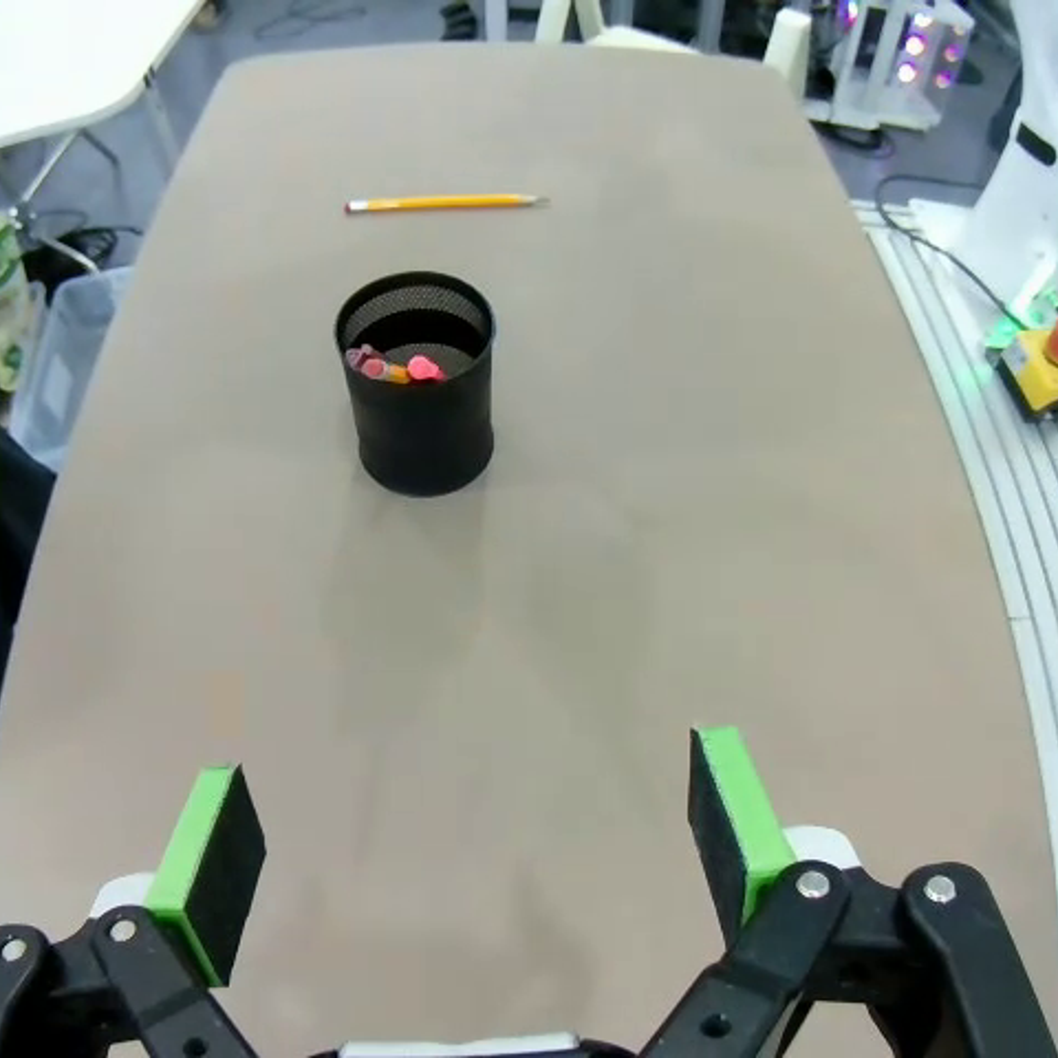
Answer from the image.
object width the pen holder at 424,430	7.3 cm
